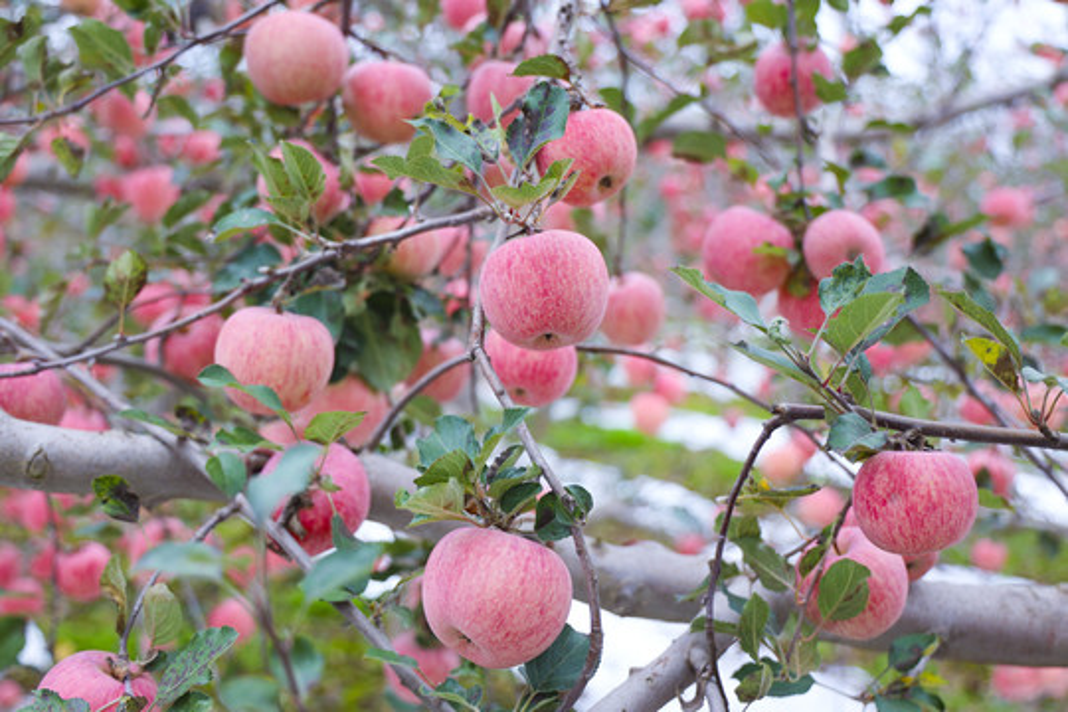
what depth is the apple at pixel column 495, row 596 at
[centimeters]
Approximately 63.2 cm.
what depth is the green leaf at pixel column 724, row 297 at
[centimeters]
Roughly 64.7 cm from the viewpoint.
Work out how far the point at column 485, row 147 is from the camera's viewpoint. [centimeters]
About 69.7 cm from the camera.
Is the point at column 297, row 347 less than 40 cm away from where the picture was taken? Return a boolean.
False
What's the distance from my viewpoint to the point at column 173, row 459, in centimeters?
I'd estimate 85.7 cm.
